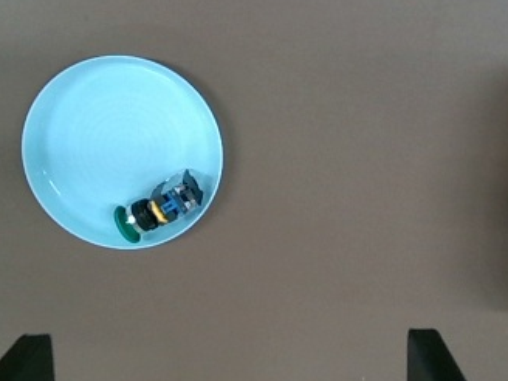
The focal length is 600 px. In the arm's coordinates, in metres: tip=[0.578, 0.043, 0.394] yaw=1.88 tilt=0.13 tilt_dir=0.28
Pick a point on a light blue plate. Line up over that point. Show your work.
Light blue plate: at (118, 124)
Going straight down, the gripper lands at: (263, 88)
Gap right in the image ≈ -0.138 m
Gap up in the image ≈ -0.031 m
Image right, in the arm's axes = (cos(yaw), sin(yaw)) = (cos(1.88), sin(1.88)) = (-0.304, 0.953)
Image up, in the arm's axes = (-sin(yaw), cos(yaw)) = (-0.953, -0.304)
Move = gap right · image right + gap up · image up = -0.138 · (-0.304, 0.953) + (-0.031) · (-0.953, -0.304) = (0.071, -0.122) m
New position = tip + move = (0.578, 0.043) + (0.071, -0.122) = (0.649, -0.079) m
Length of the move = √(0.071² + (-0.122)²) = 0.141 m
Lined up already (within 0.02 m)? 0.141 ≥ 0.02, so no
